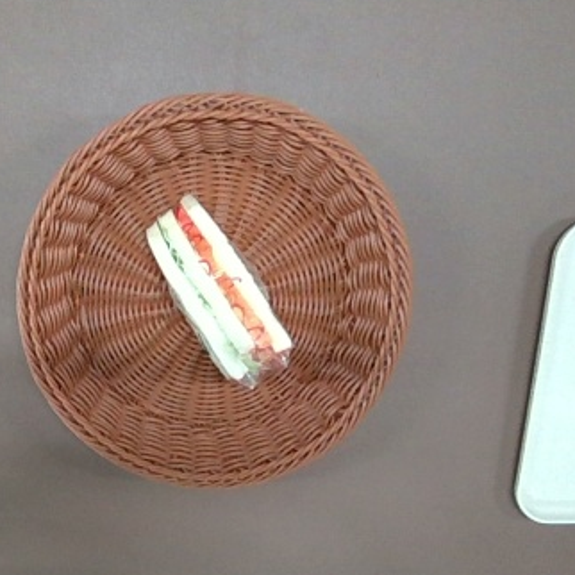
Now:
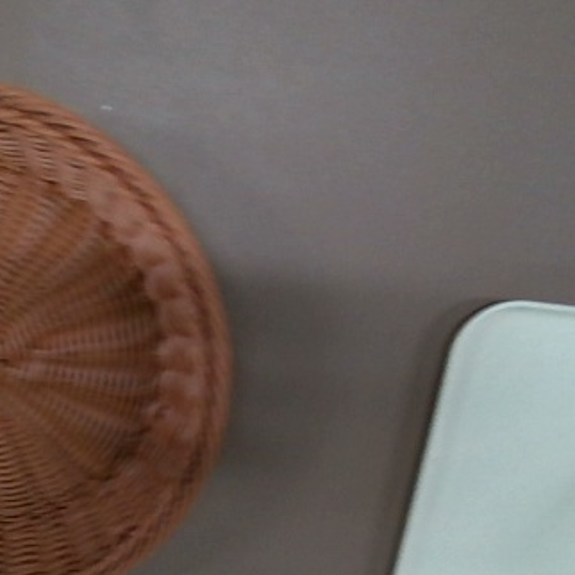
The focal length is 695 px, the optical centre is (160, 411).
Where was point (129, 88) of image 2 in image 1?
[315, 95]
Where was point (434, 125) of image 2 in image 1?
[529, 99]
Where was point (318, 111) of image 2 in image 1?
[447, 97]
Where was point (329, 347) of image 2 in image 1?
[464, 265]
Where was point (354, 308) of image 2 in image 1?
[481, 234]
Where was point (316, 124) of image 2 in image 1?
[447, 106]
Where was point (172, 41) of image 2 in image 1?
[344, 60]
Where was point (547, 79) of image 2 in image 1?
out of view
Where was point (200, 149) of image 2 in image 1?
[366, 132]
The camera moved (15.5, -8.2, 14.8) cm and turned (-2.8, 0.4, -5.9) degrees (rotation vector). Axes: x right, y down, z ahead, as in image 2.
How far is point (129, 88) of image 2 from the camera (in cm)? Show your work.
Match in image 1: (315, 95)
Lens distortion: small
Without the rotation = (315, 95) rotated by (2.8, -0.4, 5.9) degrees = (348, 72)
Shift in x = 348 - 129 = 219 px
Pixels from centre = 348 - 160 = 188 px
Depth = (focal length * move right - pixels from centre * move ahead) / shift = (695 * 15.5 - 188 * 14.8) / 219 = (10772.5 - 2782.4) / 219 = 7990.1 / 219 = 36.5 cm
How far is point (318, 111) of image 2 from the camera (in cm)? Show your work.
Match in image 1: (447, 97)
Lens distortion: small
Without the rotation = (447, 97) rotated by (2.8, -0.4, 5.9) degrees = (481, 88)
Shift in x = 481 - 318 = 163 px
Pixels from centre = 481 - 160 = 321 px
Depth = (focal length * move right - pixels from centre * move ahead) / shift = (695 * 15.5 - 321 * 14.8) / 163 = (10772.5 - 4750.8) / 163 = 6021.7 / 163 = 36.9 cm
